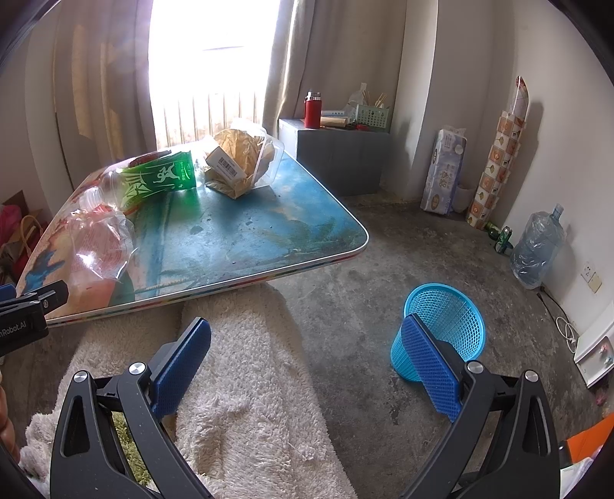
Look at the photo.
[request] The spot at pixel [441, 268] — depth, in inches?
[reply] 38.2 inches
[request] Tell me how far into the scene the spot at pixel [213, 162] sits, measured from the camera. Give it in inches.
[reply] 12.1 inches
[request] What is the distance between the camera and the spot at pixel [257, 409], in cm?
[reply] 15.6 centimeters
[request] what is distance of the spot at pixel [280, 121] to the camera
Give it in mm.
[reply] 1247 millimeters
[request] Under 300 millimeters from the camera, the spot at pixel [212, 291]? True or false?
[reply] true
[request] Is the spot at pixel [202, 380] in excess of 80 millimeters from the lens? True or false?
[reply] true
